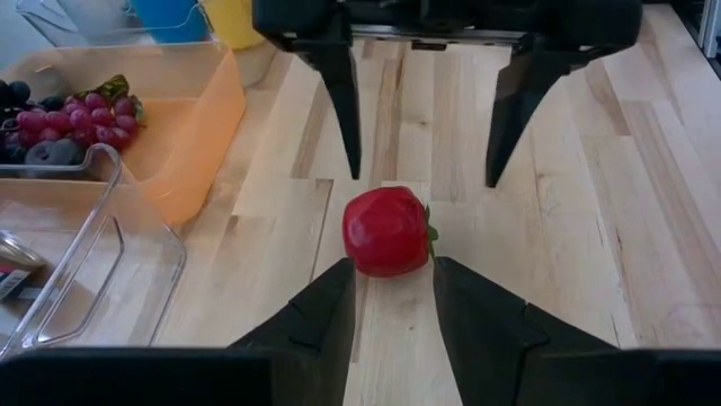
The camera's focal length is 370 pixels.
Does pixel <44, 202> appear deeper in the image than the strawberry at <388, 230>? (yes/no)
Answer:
yes
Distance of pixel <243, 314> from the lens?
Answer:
Pixel <243, 314> sits about 27.2cm away.
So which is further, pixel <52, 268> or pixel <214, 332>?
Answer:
Pixel <52, 268> is more distant.
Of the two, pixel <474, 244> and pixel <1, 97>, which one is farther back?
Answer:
That's pixel <1, 97>.
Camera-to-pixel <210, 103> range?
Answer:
The depth is 33.4cm.
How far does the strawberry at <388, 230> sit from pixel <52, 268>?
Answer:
They're about 30.0cm apart.
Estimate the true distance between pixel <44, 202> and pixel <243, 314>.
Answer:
Somewhere around 20.9cm.
